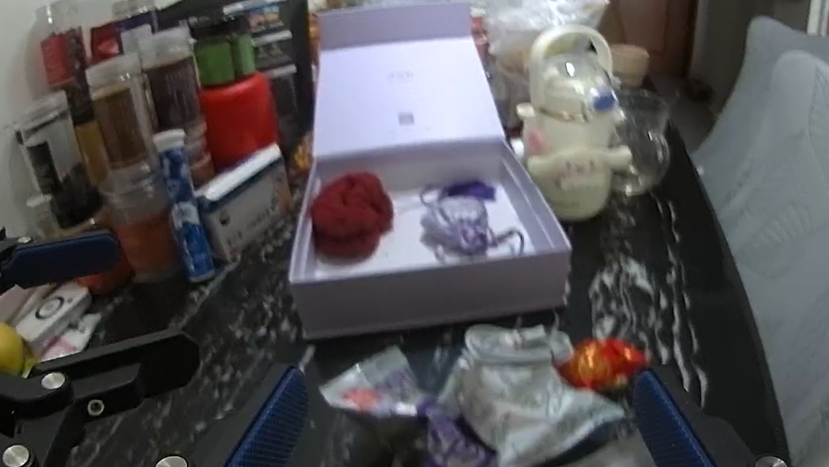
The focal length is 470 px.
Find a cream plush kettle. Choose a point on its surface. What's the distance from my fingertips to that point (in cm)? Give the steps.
Where the fingertips would meet: at (475, 366), depth ≈ 12.9 cm
Cream plush kettle: at (572, 158), depth ≈ 43.3 cm
Ahead = object depth − fingertip depth = 43.3 − 12.9 = 30.4 cm
Right of the fingertips ≈ 9.4 cm
Down from the fingertips ≈ -11.0 cm
Distance = √(ahead² + right² + down²) = √(30.4² + 9.4² + (-11.0)²) = 33.7 cm
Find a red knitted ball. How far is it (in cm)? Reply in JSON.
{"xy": [351, 213], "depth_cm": 43.3}
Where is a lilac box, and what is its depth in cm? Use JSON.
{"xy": [402, 95], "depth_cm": 57.3}
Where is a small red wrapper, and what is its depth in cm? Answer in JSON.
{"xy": [602, 365], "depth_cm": 30.5}
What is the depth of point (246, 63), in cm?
46.9
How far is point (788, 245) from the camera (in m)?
0.458
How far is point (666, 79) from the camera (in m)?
3.667
